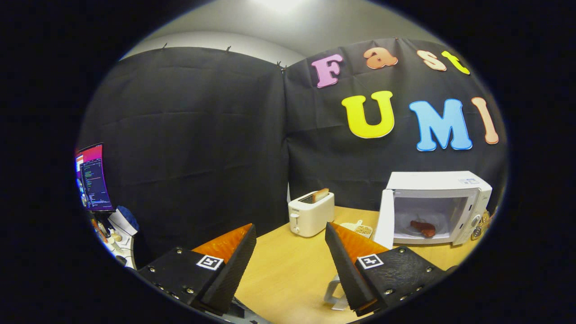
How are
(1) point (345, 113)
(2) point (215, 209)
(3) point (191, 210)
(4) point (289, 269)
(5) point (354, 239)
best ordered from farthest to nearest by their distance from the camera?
(1) point (345, 113) → (2) point (215, 209) → (3) point (191, 210) → (4) point (289, 269) → (5) point (354, 239)

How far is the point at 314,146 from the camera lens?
0.921 metres

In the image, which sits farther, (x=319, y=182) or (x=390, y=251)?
(x=319, y=182)

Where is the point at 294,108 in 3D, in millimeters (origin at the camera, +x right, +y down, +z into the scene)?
(18, -488, 974)

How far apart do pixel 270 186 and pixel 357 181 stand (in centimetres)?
52.1

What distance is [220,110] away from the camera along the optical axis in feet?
2.230

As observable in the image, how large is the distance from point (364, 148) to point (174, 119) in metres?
0.998

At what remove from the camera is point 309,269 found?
1.071 feet

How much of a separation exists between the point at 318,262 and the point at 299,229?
165 millimetres

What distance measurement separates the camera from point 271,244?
18.64 inches

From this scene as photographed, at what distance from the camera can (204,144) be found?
63.8 cm

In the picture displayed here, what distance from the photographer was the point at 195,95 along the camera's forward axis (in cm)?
56.3

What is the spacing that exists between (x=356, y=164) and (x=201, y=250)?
0.803 meters

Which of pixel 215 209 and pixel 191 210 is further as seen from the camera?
pixel 215 209

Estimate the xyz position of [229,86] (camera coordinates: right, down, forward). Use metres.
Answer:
(-0.377, -0.557, 0.694)

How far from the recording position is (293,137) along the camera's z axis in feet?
3.290

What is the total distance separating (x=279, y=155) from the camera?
37.55 inches
